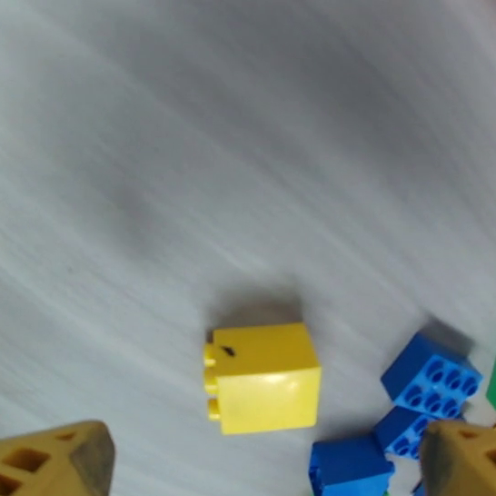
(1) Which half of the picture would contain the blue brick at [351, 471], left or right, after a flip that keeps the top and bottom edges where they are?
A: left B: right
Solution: A
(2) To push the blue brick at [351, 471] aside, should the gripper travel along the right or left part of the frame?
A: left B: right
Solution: B
